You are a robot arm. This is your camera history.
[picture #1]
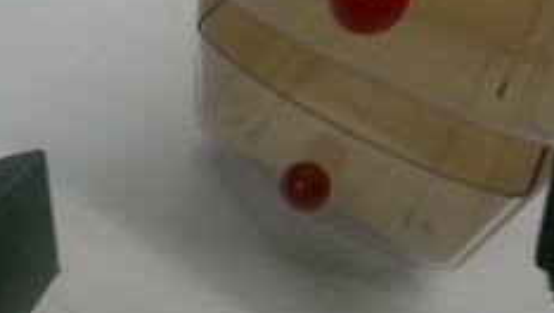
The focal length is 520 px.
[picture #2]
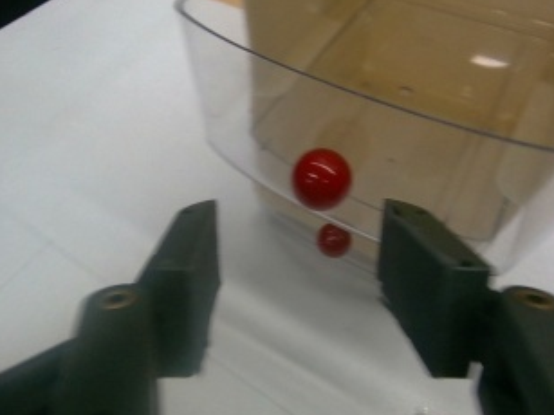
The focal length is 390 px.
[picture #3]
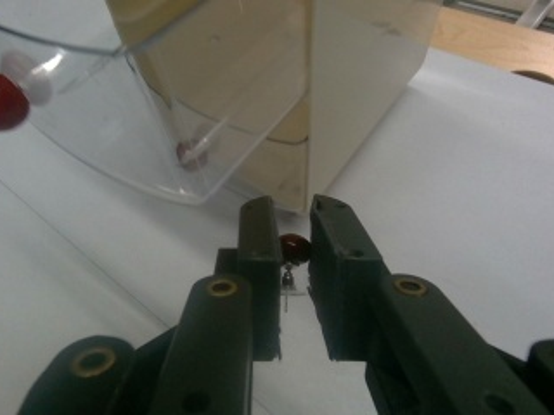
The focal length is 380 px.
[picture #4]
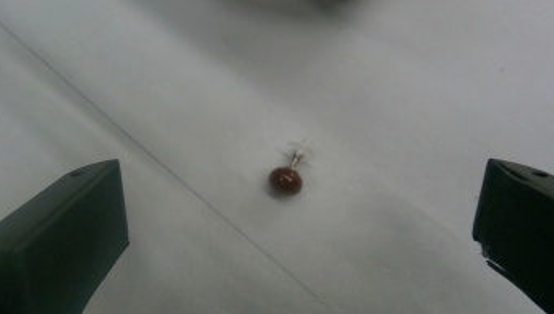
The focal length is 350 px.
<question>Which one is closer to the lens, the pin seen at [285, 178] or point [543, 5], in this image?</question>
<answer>The pin seen at [285, 178]</answer>
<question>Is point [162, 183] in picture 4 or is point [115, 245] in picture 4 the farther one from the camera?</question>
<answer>Point [162, 183] in picture 4</answer>
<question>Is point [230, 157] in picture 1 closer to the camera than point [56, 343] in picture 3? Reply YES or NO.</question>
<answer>NO</answer>
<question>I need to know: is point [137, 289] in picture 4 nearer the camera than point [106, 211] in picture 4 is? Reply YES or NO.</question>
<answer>NO</answer>
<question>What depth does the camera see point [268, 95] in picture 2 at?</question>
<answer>0.18 metres</answer>
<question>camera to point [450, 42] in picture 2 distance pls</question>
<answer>0.27 metres</answer>
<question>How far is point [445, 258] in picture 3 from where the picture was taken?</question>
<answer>0.22 metres</answer>
